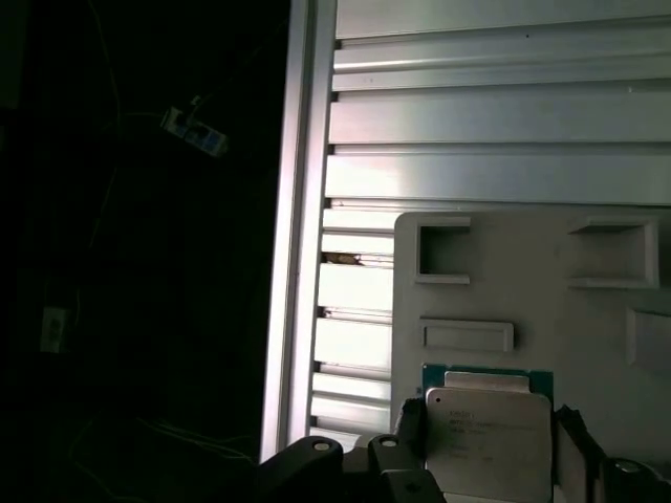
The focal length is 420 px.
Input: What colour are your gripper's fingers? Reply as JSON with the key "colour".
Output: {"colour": "black"}
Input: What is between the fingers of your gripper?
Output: A CPU with a silver metal lid is between your gripper's fingers.
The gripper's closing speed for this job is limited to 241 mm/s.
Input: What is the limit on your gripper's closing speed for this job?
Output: The closing speed is limited to 241 mm/s.
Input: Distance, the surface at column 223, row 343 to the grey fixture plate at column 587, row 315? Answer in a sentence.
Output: The actual distance between the surface at column 223, row 343 and the grey fixture plate at column 587, row 315 is close to 98.8 cm.
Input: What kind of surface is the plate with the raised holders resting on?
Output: It is resting on a ridged, silvery metal surface.
